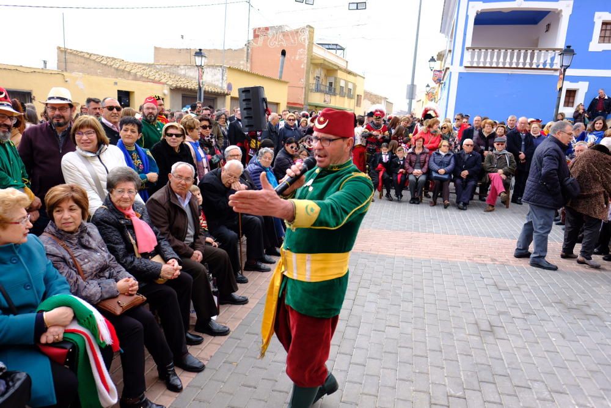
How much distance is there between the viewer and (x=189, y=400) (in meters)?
3.04

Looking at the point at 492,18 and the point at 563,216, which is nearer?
the point at 563,216

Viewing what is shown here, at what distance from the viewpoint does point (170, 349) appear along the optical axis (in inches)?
134

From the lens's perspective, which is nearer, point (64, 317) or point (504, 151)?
point (64, 317)

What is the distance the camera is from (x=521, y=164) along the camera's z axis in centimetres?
1084

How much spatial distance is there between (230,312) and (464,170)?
792 centimetres

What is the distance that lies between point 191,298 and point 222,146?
5737 millimetres

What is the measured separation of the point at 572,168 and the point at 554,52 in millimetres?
13358

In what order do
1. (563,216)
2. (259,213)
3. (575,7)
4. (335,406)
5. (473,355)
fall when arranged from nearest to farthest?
(259,213)
(335,406)
(473,355)
(563,216)
(575,7)

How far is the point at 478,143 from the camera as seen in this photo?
37.2 feet

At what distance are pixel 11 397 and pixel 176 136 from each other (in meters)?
3.97

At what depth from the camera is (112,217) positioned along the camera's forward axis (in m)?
3.41

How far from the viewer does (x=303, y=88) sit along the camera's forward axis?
36719mm

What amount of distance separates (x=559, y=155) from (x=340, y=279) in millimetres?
4924

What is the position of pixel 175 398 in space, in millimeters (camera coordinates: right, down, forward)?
(-989, 1473, 3055)

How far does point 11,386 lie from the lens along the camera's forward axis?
2.05 m

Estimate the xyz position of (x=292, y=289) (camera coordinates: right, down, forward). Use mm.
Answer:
(-78, 526, 2494)

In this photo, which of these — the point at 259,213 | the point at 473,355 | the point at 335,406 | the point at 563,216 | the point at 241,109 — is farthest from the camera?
the point at 563,216

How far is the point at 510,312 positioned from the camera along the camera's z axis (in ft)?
15.6

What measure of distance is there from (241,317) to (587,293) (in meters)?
4.56

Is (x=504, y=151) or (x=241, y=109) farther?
(x=504, y=151)

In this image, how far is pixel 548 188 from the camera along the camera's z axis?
5.88 m

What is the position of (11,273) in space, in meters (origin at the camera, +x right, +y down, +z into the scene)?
(-1.76, 0.41, 2.41)
